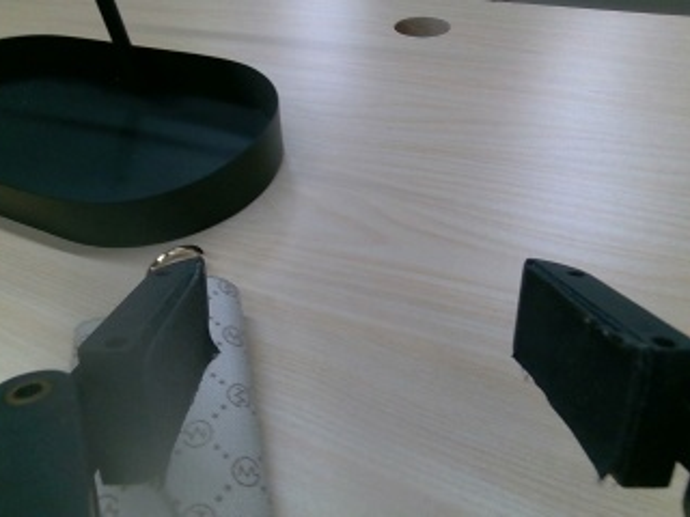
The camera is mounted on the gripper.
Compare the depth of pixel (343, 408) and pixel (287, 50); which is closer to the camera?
pixel (343, 408)
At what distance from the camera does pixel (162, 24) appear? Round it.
0.44 m
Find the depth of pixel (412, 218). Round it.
0.24 m
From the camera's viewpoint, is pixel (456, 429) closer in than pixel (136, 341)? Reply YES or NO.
NO
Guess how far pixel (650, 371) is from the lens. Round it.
0.07 m
